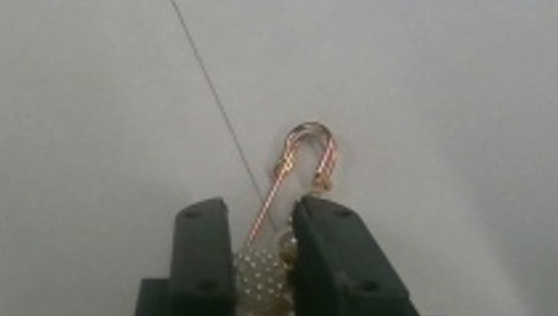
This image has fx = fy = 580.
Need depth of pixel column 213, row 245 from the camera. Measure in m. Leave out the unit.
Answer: 0.086
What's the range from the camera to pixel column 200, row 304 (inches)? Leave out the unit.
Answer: 2.9
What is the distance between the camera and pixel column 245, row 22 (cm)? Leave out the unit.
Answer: 13.5
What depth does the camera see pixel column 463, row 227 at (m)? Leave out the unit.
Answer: 0.122
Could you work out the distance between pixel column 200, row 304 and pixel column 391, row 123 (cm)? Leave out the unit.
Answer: 7.0
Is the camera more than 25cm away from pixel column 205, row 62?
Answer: No
